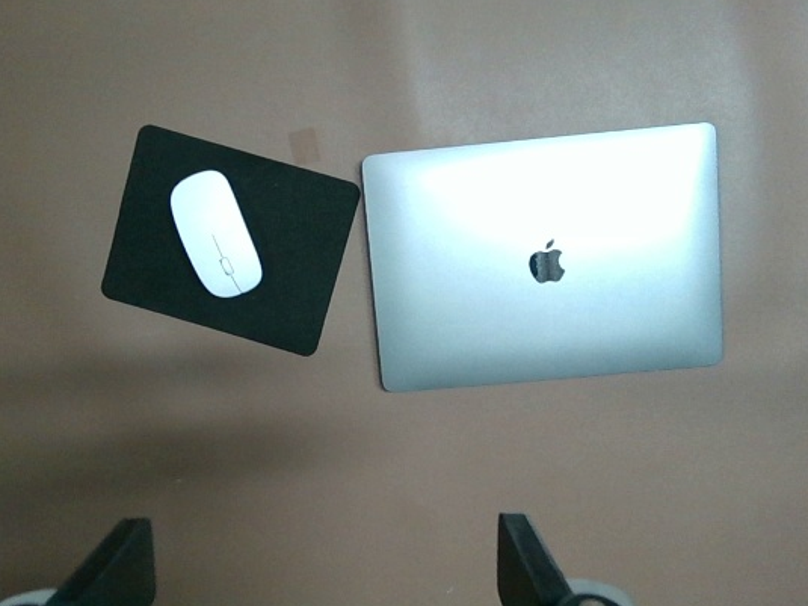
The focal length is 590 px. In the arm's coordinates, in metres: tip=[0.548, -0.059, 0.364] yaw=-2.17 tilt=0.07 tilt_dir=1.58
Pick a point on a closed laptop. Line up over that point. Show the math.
Closed laptop: pixel (545, 257)
Going straight down, the gripper lands at: (377, 324)
Offset right in the picture ≈ 0.149 m
Offset up in the picture ≈ 0.057 m
Picture right, in the arm's axes = (cos(yaw), sin(yaw)) = (cos(-2.17), sin(-2.17)) = (-0.564, -0.826)
Picture up, in the arm's axes = (-sin(yaw), cos(yaw)) = (0.826, -0.564)
Move = offset right * picture right + offset up * picture up = 0.149 * (-0.564, -0.826) + 0.057 * (0.826, -0.564) = (-0.037, -0.155) m
New position = tip + move = (0.548, -0.059) + (-0.037, -0.155) = (0.511, -0.214) m
Distance to move = sqrt((-0.037)^2 + (-0.155)^2) = 0.159 m
Lined up already (within 0.02 m)? 0.159 >= 0.02, so no
